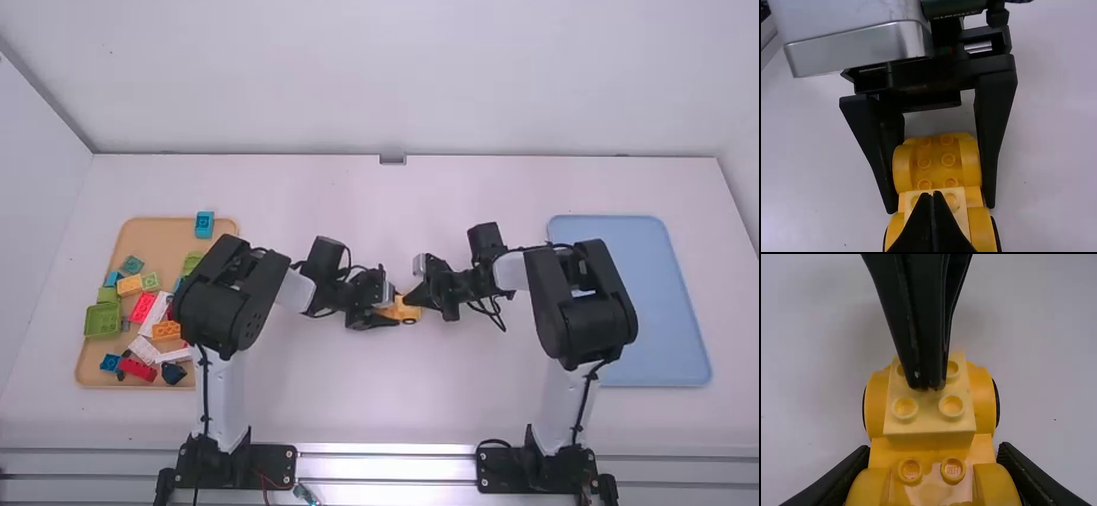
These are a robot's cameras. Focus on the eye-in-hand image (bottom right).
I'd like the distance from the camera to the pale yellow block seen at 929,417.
6.9 centimeters
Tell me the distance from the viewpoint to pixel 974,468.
7.6 centimeters
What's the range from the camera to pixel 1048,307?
16.3 centimeters
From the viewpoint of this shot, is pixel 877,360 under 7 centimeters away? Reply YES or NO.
NO
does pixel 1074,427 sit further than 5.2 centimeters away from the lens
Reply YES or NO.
YES
